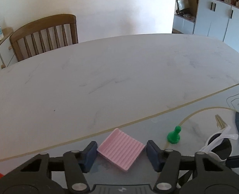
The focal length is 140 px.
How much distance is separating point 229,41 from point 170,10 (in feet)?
4.069

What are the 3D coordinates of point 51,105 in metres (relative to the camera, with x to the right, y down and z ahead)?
(-0.109, 0.012, 0.214)

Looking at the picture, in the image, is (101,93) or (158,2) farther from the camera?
(158,2)

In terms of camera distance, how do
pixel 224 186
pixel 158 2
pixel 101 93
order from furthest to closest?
1. pixel 158 2
2. pixel 101 93
3. pixel 224 186

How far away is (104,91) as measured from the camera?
0.234m

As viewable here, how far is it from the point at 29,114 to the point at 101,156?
140mm

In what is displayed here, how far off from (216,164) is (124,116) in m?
0.139

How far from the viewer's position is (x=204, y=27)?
187.7 cm

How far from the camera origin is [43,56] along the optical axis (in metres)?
0.342

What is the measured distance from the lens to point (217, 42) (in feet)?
1.442

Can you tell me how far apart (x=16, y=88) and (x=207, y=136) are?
0.362m

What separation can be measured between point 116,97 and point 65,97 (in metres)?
0.084

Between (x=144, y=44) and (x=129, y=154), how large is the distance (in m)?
0.306

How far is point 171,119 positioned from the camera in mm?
190

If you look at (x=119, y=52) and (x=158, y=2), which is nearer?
(x=119, y=52)

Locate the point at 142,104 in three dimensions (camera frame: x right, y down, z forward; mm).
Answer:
(34, 11, 211)

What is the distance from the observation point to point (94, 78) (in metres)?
0.259

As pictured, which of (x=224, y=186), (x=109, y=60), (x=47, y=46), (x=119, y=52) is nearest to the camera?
(x=224, y=186)

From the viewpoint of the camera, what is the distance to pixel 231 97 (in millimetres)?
221

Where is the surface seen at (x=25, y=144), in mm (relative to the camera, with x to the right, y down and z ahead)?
(-131, 63, 162)

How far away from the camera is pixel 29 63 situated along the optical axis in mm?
326

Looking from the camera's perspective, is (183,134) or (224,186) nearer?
(224,186)

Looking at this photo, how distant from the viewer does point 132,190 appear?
1.98 inches
